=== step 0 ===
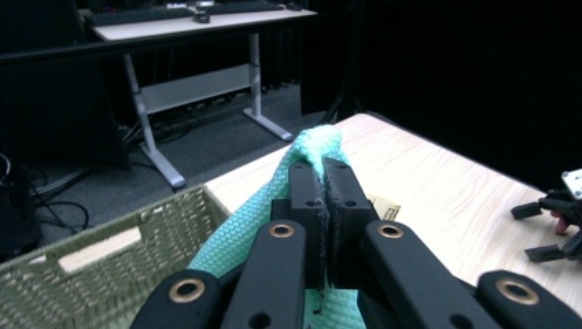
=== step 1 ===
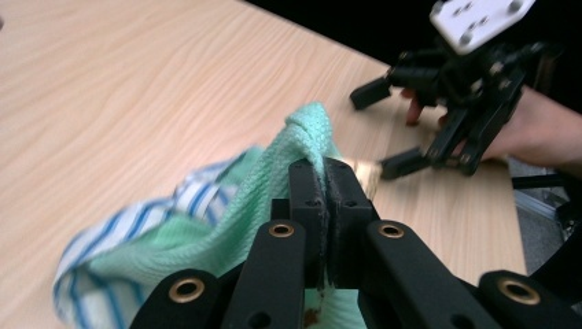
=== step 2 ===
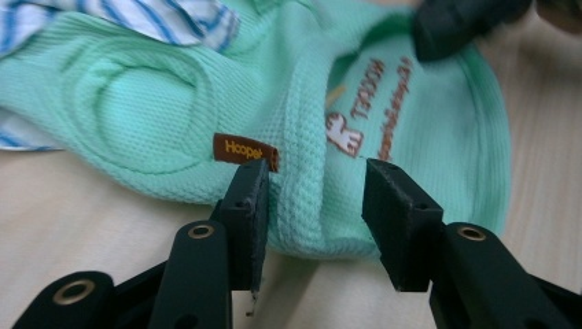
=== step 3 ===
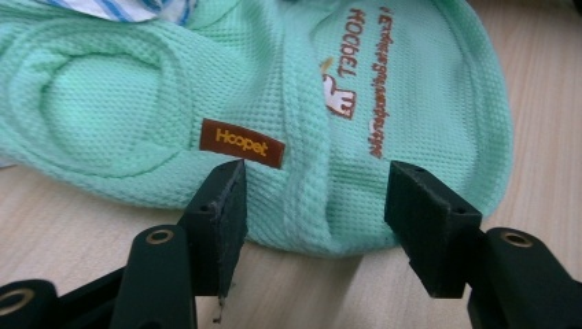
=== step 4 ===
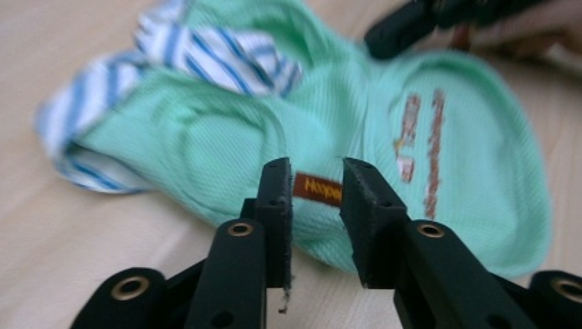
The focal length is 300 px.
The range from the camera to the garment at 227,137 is 0.15 meters.
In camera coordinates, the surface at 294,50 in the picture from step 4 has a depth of 0.19 meters.
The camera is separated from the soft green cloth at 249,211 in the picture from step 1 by 0.13 meters.
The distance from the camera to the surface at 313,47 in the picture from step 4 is 0.18 meters.
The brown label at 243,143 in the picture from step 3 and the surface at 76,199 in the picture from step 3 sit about 0.06 meters from each other.
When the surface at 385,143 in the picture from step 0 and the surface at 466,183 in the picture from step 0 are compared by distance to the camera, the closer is the surface at 466,183 in the picture from step 0.
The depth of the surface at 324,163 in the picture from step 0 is 0.11 meters.
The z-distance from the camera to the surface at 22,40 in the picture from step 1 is 0.26 meters.
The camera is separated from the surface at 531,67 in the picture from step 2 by 0.21 meters.
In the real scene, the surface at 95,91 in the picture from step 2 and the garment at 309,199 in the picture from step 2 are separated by 0.10 meters, point to point.
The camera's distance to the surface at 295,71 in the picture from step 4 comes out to 0.18 meters.
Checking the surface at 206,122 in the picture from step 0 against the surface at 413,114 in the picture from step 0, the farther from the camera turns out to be the surface at 206,122 in the picture from step 0.
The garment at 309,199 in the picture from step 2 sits 0.09 meters from the camera.
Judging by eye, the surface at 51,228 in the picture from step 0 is 1.29 meters from the camera.
